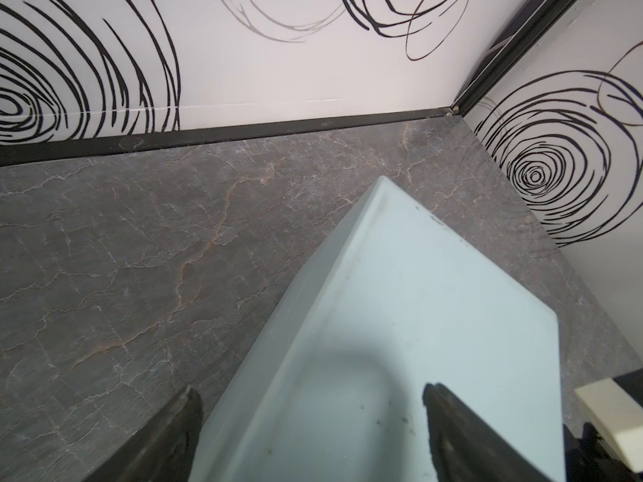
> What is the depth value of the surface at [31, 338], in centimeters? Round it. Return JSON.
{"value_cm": 19}
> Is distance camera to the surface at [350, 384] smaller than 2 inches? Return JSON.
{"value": false}
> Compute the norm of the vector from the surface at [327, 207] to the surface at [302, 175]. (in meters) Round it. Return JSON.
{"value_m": 0.05}
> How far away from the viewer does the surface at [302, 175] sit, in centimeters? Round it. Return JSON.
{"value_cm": 35}
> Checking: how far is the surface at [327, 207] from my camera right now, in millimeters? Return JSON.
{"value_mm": 348}
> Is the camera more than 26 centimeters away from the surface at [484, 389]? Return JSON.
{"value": false}
